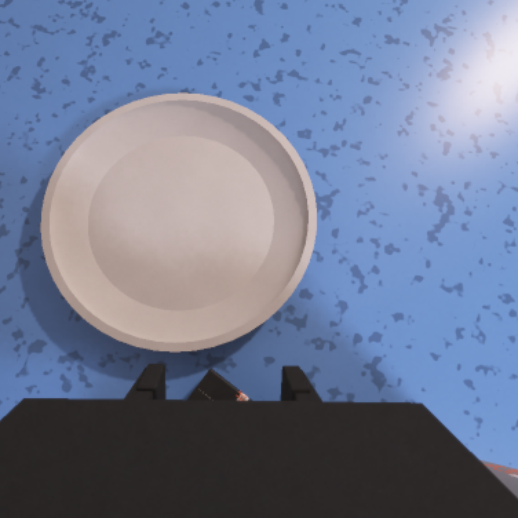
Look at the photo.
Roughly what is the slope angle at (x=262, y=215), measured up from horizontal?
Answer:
approximately 0 degrees
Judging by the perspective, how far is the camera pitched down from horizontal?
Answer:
approximately 72 degrees
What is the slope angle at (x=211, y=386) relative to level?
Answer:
approximately 0 degrees
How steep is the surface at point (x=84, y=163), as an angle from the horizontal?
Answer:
approximately 25 degrees
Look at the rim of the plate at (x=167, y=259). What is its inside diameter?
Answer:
approximately 13.4 centimeters
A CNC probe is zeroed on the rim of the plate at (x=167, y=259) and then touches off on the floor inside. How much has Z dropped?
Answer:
approximately 0.8 centimeters
